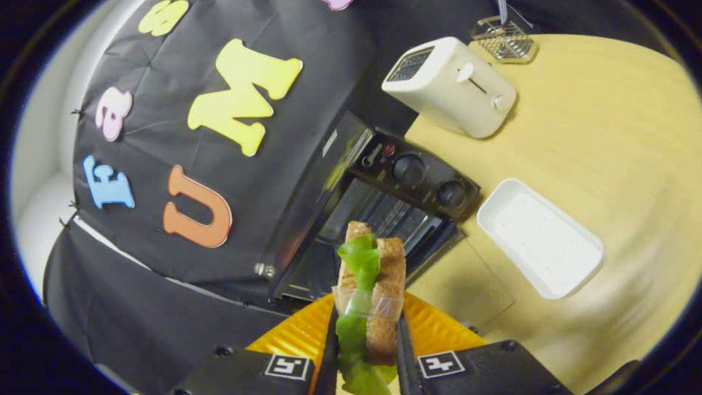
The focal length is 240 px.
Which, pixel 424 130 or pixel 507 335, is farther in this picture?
pixel 424 130

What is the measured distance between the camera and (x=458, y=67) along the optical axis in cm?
26.6

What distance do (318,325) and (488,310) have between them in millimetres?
241

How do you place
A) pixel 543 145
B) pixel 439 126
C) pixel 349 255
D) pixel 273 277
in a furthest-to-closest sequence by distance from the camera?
1. pixel 439 126
2. pixel 273 277
3. pixel 543 145
4. pixel 349 255

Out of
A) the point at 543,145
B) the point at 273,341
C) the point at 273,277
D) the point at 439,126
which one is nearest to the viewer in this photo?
the point at 273,341

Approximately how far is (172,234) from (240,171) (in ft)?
1.639

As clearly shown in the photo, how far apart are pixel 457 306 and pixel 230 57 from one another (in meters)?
0.893

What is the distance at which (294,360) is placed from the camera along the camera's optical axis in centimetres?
6.2

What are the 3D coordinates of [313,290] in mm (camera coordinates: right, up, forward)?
(-64, -179, 371)

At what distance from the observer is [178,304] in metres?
0.691

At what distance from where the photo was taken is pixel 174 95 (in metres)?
0.554

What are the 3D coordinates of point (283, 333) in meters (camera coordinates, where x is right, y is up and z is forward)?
(-0.031, -0.069, 0.087)

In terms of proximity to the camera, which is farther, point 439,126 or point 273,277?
point 439,126

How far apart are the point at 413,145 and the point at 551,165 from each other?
0.199m

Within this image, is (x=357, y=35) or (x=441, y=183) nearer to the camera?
(x=441, y=183)

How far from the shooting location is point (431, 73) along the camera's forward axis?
276 millimetres

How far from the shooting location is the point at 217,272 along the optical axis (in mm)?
901

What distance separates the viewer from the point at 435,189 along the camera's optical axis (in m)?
0.285

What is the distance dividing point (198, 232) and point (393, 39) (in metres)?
1.049

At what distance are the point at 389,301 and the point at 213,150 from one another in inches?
30.42

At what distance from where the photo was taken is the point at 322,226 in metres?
0.289

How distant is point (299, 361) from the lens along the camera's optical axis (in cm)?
6.2

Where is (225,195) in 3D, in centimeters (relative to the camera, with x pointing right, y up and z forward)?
(-43.6, 0.7, 74.6)
